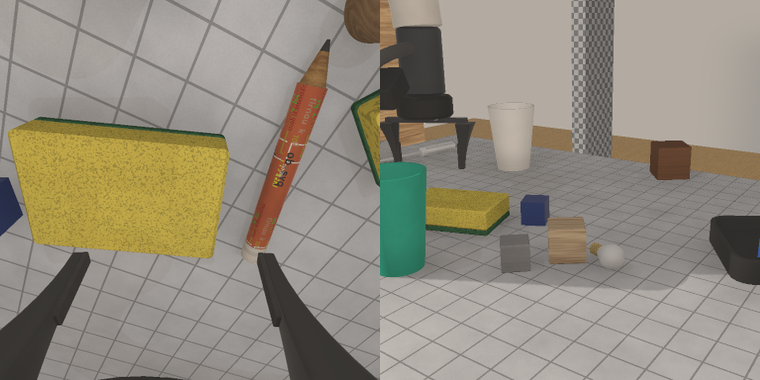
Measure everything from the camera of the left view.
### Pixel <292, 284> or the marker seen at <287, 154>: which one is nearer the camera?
The marker seen at <287, 154>, I think.

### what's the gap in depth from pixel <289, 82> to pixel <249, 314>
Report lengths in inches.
I'd say 3 in.

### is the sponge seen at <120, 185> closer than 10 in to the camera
Yep.

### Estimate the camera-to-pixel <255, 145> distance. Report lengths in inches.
Maybe 6 in.

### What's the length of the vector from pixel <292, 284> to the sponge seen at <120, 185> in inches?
Around 6 in.

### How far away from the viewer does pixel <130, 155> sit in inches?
5 in or so.

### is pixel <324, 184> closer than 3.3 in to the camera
Nope.

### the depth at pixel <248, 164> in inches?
6 in or so.

